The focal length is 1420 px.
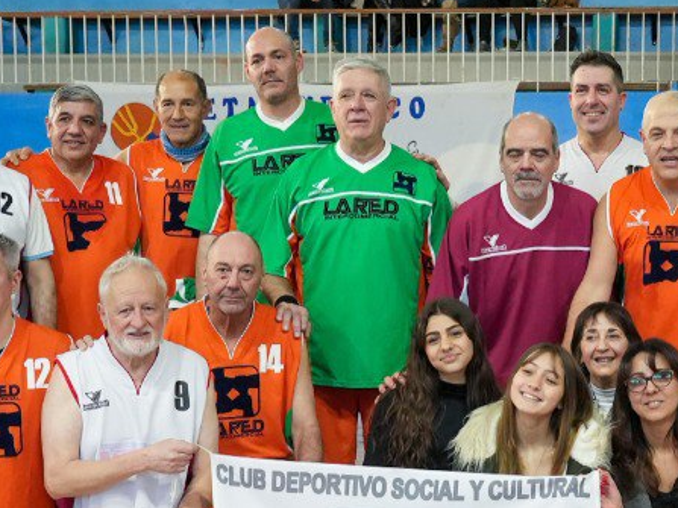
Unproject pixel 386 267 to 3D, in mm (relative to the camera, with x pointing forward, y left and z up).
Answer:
(5281, -176, -51)

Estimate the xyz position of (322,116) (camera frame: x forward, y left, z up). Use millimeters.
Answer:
(5911, 59, 560)

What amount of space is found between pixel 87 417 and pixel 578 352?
1599mm

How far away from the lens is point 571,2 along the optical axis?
1596cm

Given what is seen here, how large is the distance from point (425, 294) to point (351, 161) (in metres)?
0.59

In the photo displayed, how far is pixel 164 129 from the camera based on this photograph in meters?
6.46

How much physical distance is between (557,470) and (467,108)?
7.92m

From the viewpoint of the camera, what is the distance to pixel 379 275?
528cm

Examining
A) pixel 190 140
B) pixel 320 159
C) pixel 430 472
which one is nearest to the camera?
pixel 430 472

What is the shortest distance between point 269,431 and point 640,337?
136cm

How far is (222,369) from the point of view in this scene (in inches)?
201

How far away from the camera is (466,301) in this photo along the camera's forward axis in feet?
17.1

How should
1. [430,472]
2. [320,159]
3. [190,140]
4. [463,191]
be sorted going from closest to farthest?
[430,472] → [320,159] → [190,140] → [463,191]

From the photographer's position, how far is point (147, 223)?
6.44 m

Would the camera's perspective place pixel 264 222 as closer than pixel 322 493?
No

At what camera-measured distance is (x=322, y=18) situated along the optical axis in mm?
16592

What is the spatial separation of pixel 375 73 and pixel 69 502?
6.14 ft

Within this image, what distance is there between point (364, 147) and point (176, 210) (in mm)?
1306

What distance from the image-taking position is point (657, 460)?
4.34 metres

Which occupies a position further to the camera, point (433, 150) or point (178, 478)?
point (433, 150)

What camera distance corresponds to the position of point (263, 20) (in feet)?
52.3

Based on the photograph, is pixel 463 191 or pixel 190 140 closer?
pixel 190 140

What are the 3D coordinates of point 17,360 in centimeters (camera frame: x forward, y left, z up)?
(495, 105, -36)
